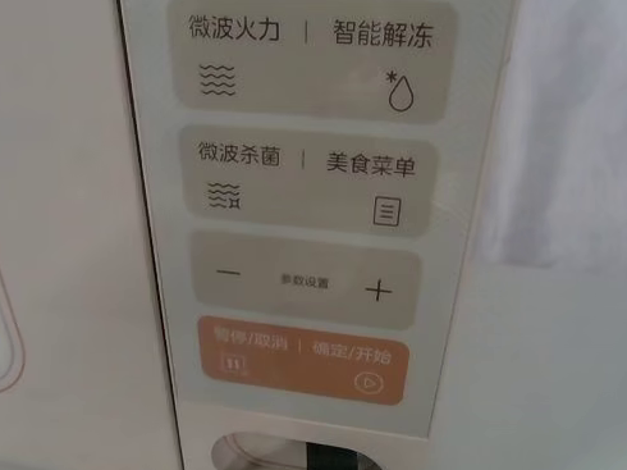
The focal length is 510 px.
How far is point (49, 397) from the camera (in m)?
0.174
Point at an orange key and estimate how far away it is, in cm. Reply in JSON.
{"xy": [300, 357], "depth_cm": 14.1}
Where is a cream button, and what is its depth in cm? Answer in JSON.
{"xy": [256, 457], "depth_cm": 16.7}
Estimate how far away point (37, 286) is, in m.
0.149
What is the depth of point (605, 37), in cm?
35.0
